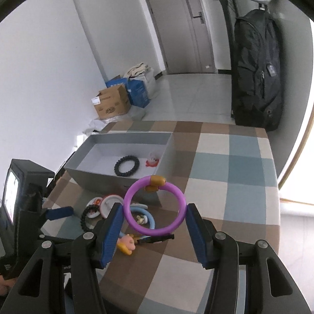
please estimate depth for the surface at (144, 256)
Give it in centimetres. Roughly is fine. Answer: From the viewpoint of this photo, the surface at (144, 256) is 16 cm away.
Camera distance of the surface at (55, 63)? Give it in centimetres. Roughly is fine. Answer: The surface at (55, 63) sits 76 cm from the camera.
Find the distance between the surface at (229, 73) and the camera. Give it in centimetres. Roughly is fine. Answer: The depth of the surface at (229, 73) is 189 cm.
Tell me how far into the scene the surface at (250, 222) sits, measured from the camera. Give it in centimetres. Roughly is fine. Answer: Along the camera's viewing axis, the surface at (250, 222) is 15 cm out.
Find the distance between the surface at (208, 88) and the surface at (179, 155). Give it in centimetres. Roughly is fine. Answer: The straight-line distance between the surface at (208, 88) and the surface at (179, 155) is 161 cm.
Please compute the straight-line distance between the surface at (144, 256) and the surface at (229, 73). Give it in centimetres. Roughly is fine. Answer: A straight line from the surface at (144, 256) to the surface at (229, 73) would be 254 cm long.
At what distance from the camera does the surface at (179, 155) appear? Give it in centimetres. Roughly is fine. Answer: The camera is separated from the surface at (179, 155) by 28 cm.
Am I right that the surface at (244, 230) is closer to the camera than the surface at (208, 88), or not? Answer: Yes
